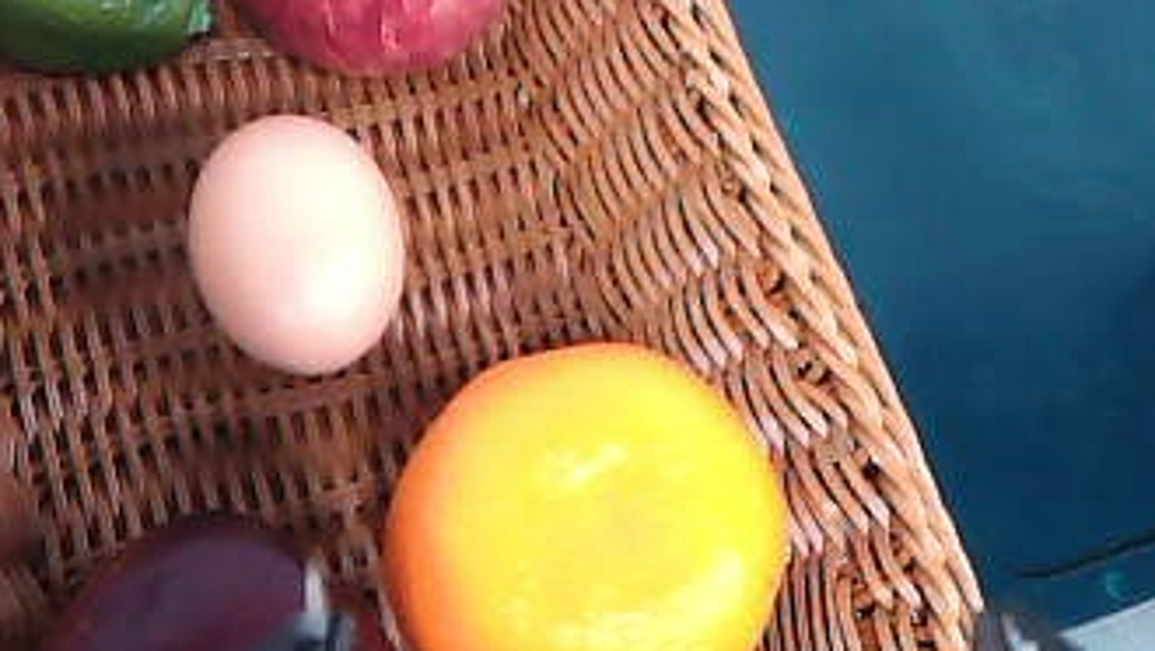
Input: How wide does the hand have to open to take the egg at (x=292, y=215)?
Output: approx. 0.043m
